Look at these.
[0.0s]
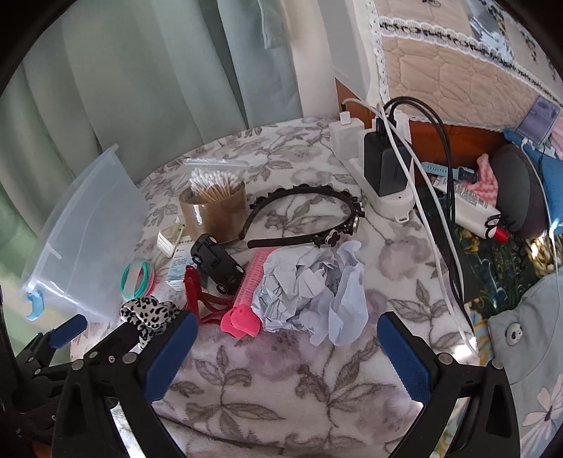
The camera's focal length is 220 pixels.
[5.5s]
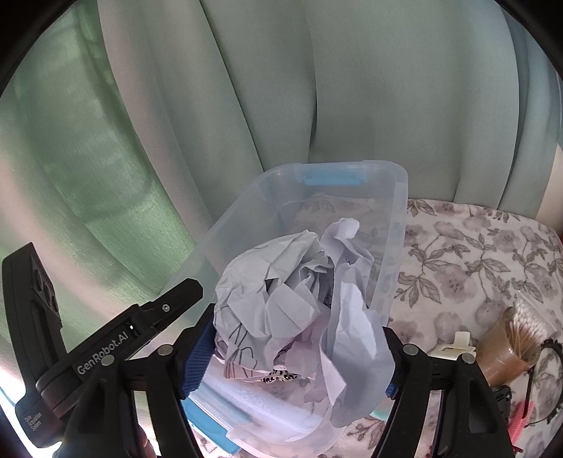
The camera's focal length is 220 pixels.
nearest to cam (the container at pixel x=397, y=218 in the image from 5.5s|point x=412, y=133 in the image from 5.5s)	The container at pixel x=397, y=218 in the image from 5.5s
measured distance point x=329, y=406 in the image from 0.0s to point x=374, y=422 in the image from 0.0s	0.044 m
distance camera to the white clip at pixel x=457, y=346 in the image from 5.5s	0.192 m
